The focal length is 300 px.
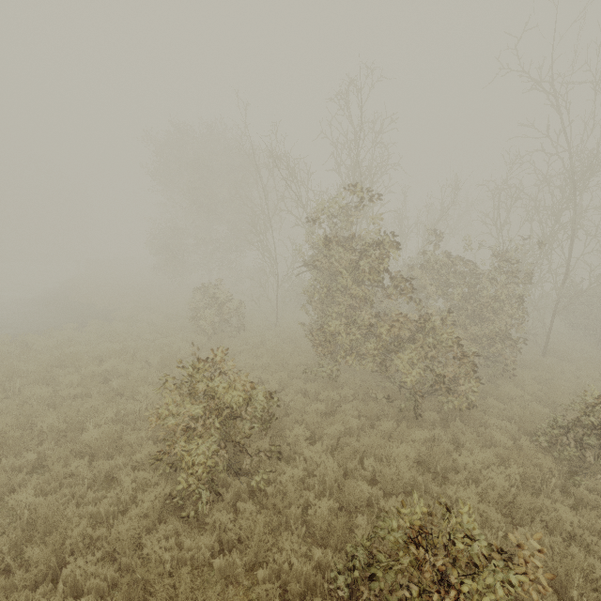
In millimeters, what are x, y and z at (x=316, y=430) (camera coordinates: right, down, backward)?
(422, 3341, -7719)

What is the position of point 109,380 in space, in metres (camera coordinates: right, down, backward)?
(-6.52, 2.74, -10.26)

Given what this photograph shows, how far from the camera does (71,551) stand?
15.3 ft

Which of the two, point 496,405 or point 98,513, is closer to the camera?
point 98,513

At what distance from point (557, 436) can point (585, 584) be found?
3.53 meters

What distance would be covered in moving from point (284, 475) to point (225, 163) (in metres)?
24.5

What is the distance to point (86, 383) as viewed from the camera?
29.3 feet

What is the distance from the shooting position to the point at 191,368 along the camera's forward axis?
5480 mm

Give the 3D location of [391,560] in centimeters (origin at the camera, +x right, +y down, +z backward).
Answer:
(98, 280, -324)

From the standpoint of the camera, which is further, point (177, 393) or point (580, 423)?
point (580, 423)

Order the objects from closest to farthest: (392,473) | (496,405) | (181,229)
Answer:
(392,473)
(496,405)
(181,229)

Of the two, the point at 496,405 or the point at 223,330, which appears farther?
the point at 223,330

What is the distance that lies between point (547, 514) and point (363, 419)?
4034 millimetres

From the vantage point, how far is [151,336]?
45.9 feet

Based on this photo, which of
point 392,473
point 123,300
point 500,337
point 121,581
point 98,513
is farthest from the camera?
point 123,300

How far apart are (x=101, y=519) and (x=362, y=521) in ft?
14.7

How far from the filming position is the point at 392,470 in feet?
20.1

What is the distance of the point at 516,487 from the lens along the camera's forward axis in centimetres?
644

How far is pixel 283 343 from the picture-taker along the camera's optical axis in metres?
15.5
